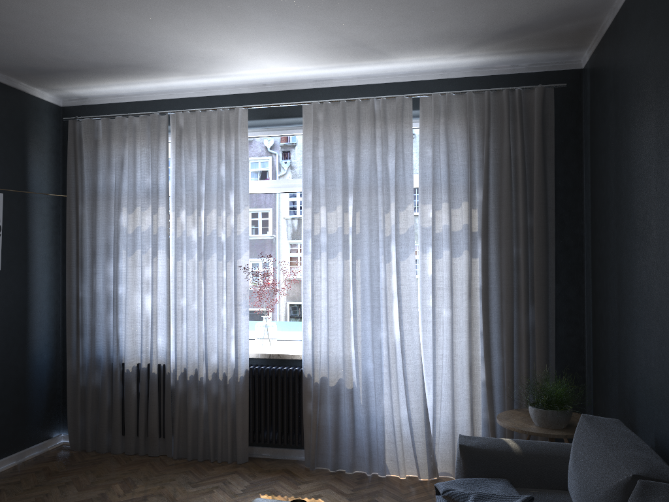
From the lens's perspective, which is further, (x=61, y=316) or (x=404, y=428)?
(x=61, y=316)

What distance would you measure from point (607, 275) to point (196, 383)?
3097 millimetres

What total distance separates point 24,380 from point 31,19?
2764 millimetres

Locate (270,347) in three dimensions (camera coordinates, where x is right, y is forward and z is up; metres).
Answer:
(-0.52, 4.65, -0.70)

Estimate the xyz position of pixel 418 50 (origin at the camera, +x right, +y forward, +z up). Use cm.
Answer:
(57, 395, 143)

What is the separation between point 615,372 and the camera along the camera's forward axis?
3.39 m

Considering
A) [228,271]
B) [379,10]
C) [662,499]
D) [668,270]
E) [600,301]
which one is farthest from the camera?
[228,271]

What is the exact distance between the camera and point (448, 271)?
4200 millimetres

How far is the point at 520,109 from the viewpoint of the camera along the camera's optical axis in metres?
4.06

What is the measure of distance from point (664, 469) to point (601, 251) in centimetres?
185

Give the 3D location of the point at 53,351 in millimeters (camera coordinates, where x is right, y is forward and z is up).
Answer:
(-2413, 4981, -788)

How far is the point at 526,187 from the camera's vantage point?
13.3 feet

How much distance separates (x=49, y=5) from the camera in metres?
3.26

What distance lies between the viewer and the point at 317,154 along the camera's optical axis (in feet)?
14.4

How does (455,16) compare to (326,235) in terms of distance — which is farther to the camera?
(326,235)

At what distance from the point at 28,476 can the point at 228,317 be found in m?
1.84

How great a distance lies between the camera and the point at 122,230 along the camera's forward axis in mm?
4803

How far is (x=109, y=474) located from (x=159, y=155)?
2491 millimetres

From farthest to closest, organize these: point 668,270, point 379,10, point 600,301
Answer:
point 600,301
point 379,10
point 668,270

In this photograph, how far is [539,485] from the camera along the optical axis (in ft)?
9.50

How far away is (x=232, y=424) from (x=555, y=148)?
10.5 ft

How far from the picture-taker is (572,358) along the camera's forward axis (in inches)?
164
